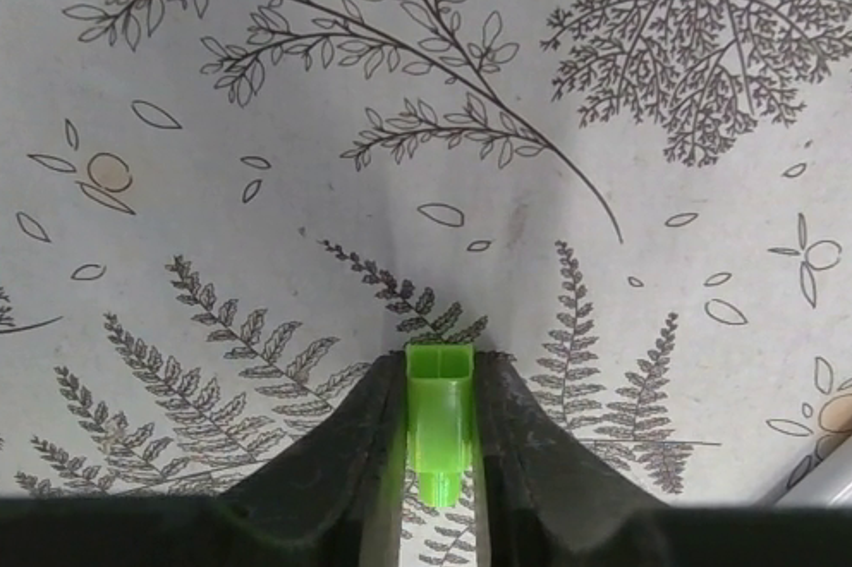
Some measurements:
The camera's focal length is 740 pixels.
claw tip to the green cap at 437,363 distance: 0.2 in
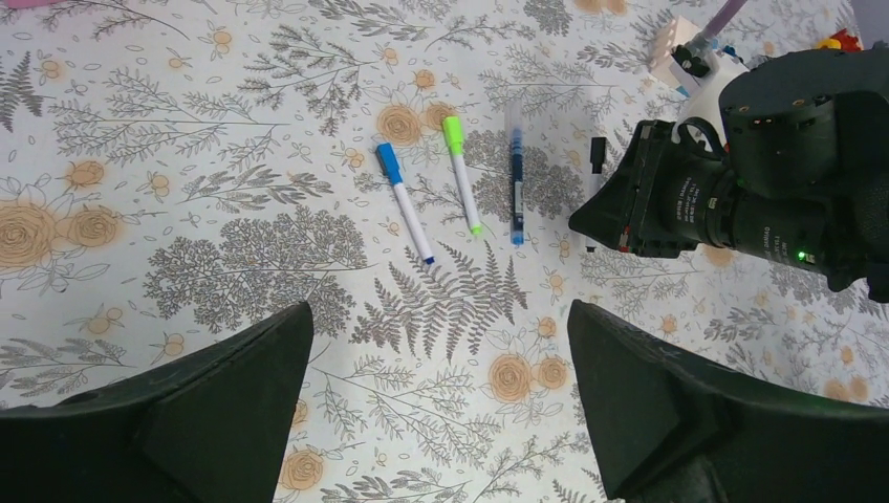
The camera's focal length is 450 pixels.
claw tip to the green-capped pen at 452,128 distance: 11.1 in
